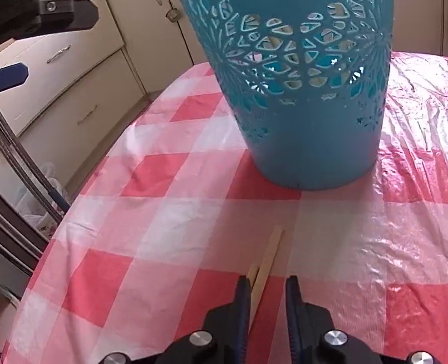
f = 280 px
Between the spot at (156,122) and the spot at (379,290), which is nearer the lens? the spot at (379,290)
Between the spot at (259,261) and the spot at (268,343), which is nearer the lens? the spot at (268,343)
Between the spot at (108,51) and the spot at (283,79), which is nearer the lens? the spot at (283,79)
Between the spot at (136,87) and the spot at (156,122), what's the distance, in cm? approximately 128.8 cm
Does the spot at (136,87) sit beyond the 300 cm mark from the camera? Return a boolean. false
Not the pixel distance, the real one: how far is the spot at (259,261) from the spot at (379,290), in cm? approximately 7.0 cm
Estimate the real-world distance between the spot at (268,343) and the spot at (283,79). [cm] approximately 12.9 cm
